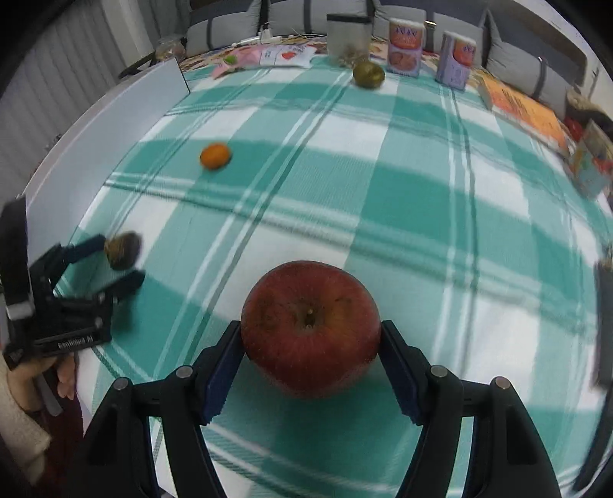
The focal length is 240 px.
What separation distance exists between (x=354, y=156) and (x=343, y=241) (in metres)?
0.10

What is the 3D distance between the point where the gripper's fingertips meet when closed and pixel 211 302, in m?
0.08

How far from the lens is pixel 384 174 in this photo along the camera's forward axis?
0.19 meters

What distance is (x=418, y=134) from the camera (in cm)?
21.8

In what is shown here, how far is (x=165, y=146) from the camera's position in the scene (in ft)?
0.85

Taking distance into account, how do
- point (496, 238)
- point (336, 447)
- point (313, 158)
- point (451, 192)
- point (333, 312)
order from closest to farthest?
point (333, 312) < point (336, 447) < point (496, 238) < point (451, 192) < point (313, 158)

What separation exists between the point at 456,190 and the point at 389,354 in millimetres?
172

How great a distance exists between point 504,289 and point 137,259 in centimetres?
31.8

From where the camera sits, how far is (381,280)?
0.15 meters

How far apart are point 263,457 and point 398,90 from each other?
45.4 cm

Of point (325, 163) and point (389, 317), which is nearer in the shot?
point (389, 317)

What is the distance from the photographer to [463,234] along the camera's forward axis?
161mm

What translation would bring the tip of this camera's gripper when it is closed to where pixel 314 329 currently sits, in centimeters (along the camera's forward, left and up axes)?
(-4.4, -0.1, 1.2)

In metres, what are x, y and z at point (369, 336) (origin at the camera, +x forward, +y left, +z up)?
(0.090, -0.024, -0.029)

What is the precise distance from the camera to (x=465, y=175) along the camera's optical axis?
0.19 metres

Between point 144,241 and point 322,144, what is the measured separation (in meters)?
0.20

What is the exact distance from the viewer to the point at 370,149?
0.21 metres

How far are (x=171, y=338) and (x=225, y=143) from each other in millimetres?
214

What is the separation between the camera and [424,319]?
0.455ft

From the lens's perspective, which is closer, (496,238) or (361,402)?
(361,402)

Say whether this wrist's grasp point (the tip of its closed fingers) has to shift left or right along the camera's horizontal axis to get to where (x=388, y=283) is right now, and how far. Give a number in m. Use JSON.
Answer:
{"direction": "right", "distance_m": 0.051}

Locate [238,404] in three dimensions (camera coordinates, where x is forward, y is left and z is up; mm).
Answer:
(125, 45, -89)

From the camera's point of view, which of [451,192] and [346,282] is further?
[451,192]

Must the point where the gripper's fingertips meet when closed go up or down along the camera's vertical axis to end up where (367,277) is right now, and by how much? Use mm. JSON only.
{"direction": "up", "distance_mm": 27}

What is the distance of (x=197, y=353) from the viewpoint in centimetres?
14.0

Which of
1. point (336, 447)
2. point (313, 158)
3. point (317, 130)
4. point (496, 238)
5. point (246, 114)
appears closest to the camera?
point (336, 447)

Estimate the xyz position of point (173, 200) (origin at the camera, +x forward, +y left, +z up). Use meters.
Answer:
(0.205, 0.139, 0.064)
